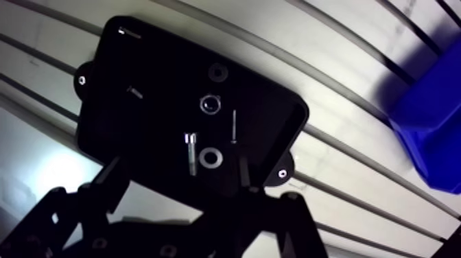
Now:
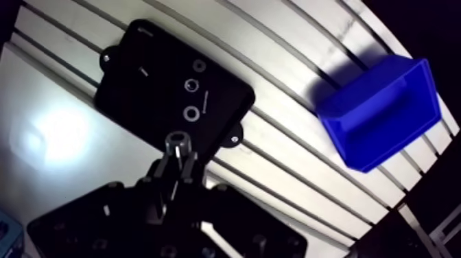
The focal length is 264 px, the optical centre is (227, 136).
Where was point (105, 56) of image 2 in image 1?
[81, 78]
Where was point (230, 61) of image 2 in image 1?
[263, 60]
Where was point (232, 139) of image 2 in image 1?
[280, 174]
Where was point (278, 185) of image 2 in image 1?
[341, 220]
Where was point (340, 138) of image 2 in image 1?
[421, 152]
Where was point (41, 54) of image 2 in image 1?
[7, 87]
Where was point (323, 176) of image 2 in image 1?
[394, 199]
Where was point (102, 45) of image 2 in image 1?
[75, 63]
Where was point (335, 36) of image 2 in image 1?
[400, 10]
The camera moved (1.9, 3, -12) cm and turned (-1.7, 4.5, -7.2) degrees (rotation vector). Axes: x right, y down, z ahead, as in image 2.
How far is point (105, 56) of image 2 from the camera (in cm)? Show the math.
Same point in image 1: (81, 78)
Lens distortion: too large to triangulate
Estimated depth ≈ 33.4 cm
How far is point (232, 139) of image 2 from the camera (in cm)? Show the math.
Same point in image 1: (280, 174)
Lens distortion: small
With the camera's turn undone = (280, 174) rotated by (1.7, -4.5, 7.2) degrees = (254, 171)
Parallax in y = 171 - 139 = 32 px
Pixels from centre = 171 - 136 = 35 px
Depth = (focal length · move down - pixels from centre · move ahead) / parallax = (264 · 3 - 35 · (-12)) / 32 = (792 - (-420)) / 32 = 1212 / 32 = 37.9 cm
